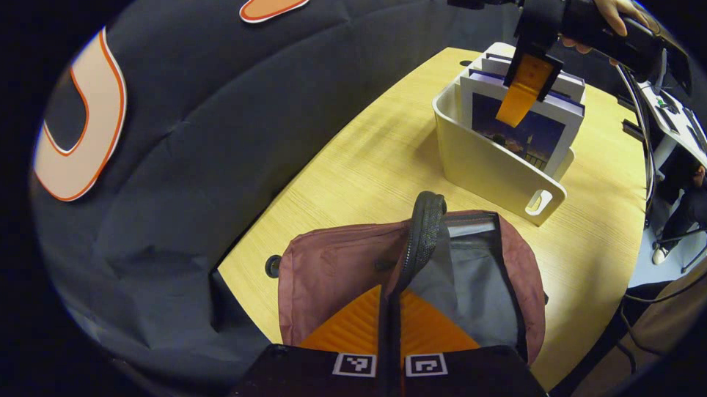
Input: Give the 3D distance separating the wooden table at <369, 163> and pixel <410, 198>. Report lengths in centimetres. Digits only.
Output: 13.9
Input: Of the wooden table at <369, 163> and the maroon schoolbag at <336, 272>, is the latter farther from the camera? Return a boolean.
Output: False
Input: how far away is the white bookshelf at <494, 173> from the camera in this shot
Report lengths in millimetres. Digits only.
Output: 311
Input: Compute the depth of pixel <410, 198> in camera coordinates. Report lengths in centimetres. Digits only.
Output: 44.3
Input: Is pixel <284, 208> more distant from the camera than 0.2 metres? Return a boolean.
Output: True
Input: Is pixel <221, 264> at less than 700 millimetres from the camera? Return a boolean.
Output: True
